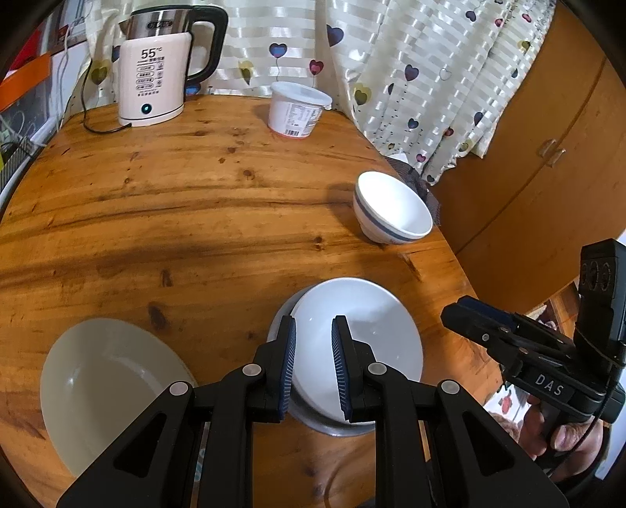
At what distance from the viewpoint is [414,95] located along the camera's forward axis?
66.8 cm

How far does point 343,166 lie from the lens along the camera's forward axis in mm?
409

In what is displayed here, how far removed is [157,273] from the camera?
0.645 feet

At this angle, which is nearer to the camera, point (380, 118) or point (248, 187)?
point (248, 187)

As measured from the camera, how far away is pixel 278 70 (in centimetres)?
49.0

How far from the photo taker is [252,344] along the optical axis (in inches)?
7.66

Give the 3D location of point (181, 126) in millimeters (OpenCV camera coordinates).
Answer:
(-234, -246, 339)

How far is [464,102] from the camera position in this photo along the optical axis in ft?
2.02

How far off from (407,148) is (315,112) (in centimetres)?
68.9

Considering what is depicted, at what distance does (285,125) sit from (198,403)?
0.44 m

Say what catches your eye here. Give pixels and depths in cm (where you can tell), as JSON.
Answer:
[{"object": "round wooden table", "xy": [196, 219], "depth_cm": 24.4}, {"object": "blue band", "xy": [381, 225]}, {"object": "steel bowl", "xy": [333, 428], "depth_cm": 13.3}, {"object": "electric kettle", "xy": [157, 67]}, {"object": "lidded white tub", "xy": [297, 110], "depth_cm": 35.7}, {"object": "cream plate", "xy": [106, 387]}]

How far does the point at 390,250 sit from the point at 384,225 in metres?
0.08

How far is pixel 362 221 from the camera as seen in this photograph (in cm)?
28.0

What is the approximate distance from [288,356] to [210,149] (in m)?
0.35

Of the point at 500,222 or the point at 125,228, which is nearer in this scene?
the point at 125,228

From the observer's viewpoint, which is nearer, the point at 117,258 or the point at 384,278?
the point at 117,258

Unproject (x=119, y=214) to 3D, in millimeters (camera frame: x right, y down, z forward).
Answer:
(-223, -55, 210)

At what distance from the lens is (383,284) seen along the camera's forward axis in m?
0.28
